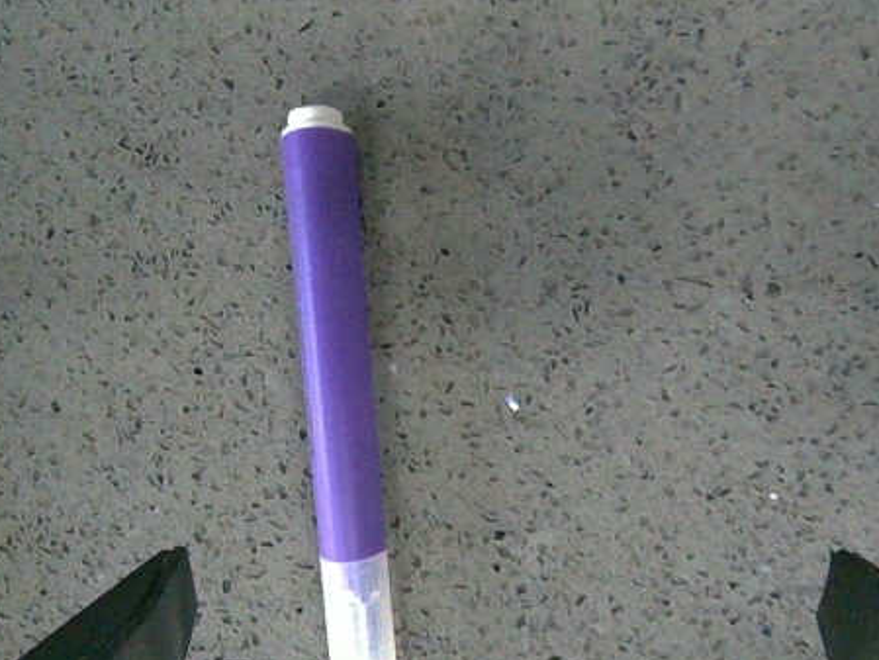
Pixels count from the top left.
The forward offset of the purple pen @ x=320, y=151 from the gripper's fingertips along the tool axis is 9 centimeters.
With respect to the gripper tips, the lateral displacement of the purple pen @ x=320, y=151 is 3 centimeters left.
